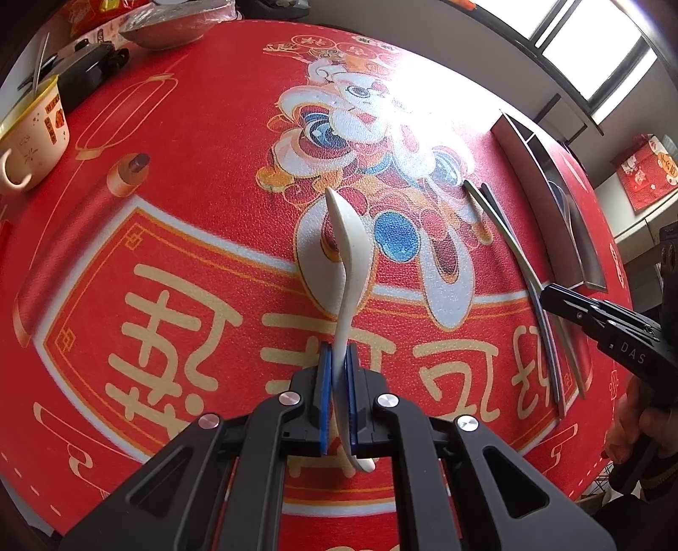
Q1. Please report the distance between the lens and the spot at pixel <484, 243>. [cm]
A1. around 19.3 cm

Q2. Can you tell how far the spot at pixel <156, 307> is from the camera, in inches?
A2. around 4.5 in

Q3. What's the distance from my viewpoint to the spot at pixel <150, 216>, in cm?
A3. around 13.1 cm

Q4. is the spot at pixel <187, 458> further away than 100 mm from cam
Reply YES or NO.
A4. NO

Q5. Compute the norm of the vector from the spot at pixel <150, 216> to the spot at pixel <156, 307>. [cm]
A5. around 6.1 cm

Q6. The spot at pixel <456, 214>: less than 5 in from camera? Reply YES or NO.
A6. NO

